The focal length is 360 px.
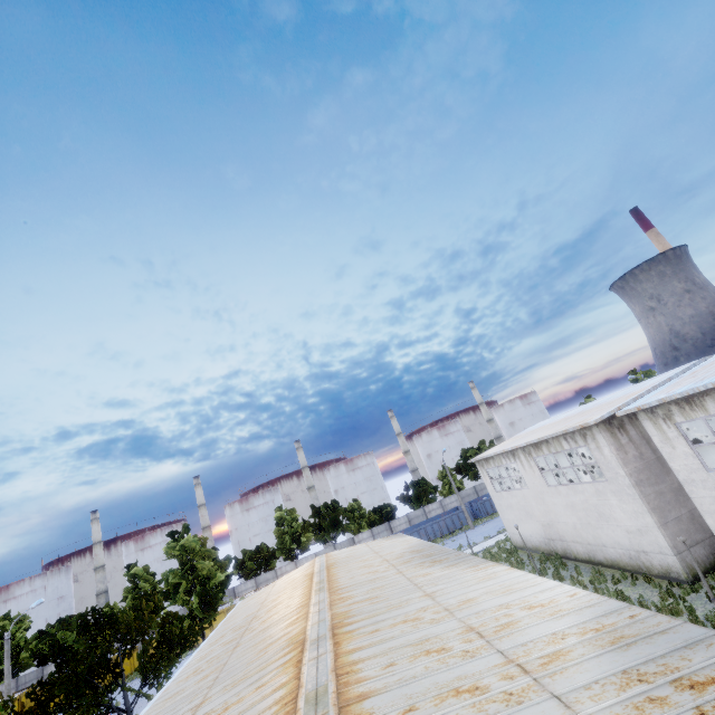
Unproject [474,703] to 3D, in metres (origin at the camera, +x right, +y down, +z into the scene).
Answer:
(1.82, 5.38, 5.56)

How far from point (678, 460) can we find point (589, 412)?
292 inches

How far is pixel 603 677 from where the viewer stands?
5387 mm

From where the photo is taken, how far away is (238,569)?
53.4m

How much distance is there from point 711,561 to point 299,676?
20.1 metres

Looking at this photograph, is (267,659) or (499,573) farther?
(499,573)

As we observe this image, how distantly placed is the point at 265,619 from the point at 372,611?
25.2 ft

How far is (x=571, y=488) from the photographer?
2225cm

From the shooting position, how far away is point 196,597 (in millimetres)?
27391

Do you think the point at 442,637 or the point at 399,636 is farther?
the point at 399,636

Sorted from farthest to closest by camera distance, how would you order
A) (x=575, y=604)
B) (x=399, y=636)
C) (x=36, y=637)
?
(x=36, y=637) → (x=399, y=636) → (x=575, y=604)

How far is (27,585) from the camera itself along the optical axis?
7119 centimetres

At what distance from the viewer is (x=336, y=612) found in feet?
39.4

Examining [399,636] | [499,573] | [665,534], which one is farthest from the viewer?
[665,534]

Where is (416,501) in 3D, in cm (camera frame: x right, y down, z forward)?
(928, 2273, 5659)

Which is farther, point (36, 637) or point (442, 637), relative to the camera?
point (36, 637)

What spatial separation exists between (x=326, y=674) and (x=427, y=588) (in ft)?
17.8

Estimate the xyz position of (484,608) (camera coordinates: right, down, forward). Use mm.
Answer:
(3259, 6446, 9188)

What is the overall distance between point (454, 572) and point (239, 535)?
7784 centimetres

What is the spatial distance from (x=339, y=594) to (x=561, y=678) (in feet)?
34.6

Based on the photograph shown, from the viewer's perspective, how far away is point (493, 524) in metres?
43.9

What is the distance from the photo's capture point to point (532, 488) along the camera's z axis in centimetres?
2627

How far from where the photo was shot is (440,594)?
11.1 metres
